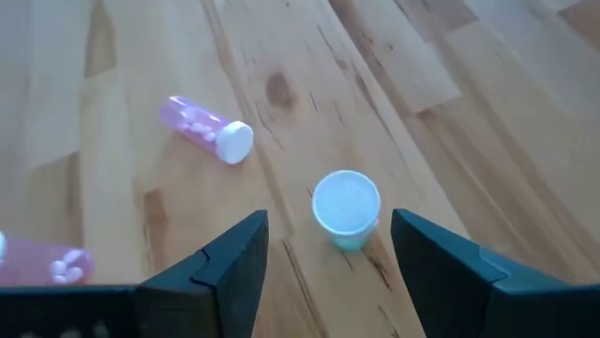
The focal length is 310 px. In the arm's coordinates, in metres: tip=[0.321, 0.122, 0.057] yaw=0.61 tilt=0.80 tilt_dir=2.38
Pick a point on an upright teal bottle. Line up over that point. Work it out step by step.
Upright teal bottle: pixel (346, 211)
Spot straight below the gripper: (337, 225)
Gap right in the picture ≈ 0.003 m
Gap up in the picture ≈ 0.005 m
Picture right, in the arm's axes = (cos(yaw), sin(yaw)) = (cos(0.61), sin(0.61)) = (0.820, 0.573)
Picture up, in the arm's axes = (-sin(yaw), cos(yaw)) = (-0.573, 0.820)
Move = gap right × picture right + gap up × picture up = 0.003 × (0.820, 0.573) + 0.005 × (-0.573, 0.820) = (0.000, 0.006) m
Goal = tip + move = (0.321, 0.122) + (0.000, 0.006) = (0.321, 0.128) m
Length of the move = √(0.000² + 0.006²) = 0.006 m
Lined up to begin with (within 0.02 m)? 0.006 < 0.02, so yes
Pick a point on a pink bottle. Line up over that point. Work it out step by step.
Pink bottle: pixel (207, 130)
Spot straight below the gripper: (337, 225)
Gap right in the picture ≈ -0.084 m
Gap up in the picture ≈ 0.073 m
Picture right, in the arm's axes = (cos(yaw), sin(yaw)) = (cos(0.61), sin(0.61)) = (0.820, 0.573)
Picture up, in the arm's axes = (-sin(yaw), cos(yaw)) = (-0.573, 0.820)
Move = gap right × picture right + gap up × picture up = -0.084 × (0.820, 0.573) + 0.073 × (-0.573, 0.820) = (-0.111, 0.012) m
Goal = tip + move = (0.321, 0.122) + (-0.111, 0.012) = (0.210, 0.134) m
Length of the move = √((-0.111)² + 0.012²) = 0.112 m
Lined up to begin with (within 0.02 m)? 0.112 ≥ 0.02, so no
